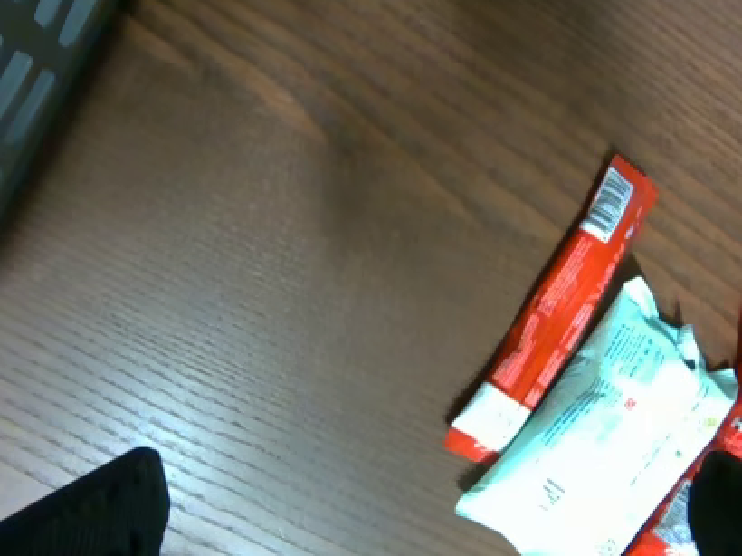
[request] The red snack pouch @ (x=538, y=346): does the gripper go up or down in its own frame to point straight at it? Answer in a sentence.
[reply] In the gripper's own frame, the vertical direction toward the red snack pouch @ (x=538, y=346) is down.
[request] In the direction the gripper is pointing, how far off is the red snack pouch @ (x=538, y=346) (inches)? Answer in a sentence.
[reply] The approach depth from the fingertips to the red snack pouch @ (x=538, y=346) is about 6.1in.
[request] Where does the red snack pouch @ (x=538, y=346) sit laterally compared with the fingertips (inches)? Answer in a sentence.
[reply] The off-center distance of the red snack pouch @ (x=538, y=346) from the gripper centerline is 2.1in to the right.
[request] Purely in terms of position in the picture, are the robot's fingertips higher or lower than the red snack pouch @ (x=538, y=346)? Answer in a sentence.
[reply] The robot's fingertips are lower in the picture.
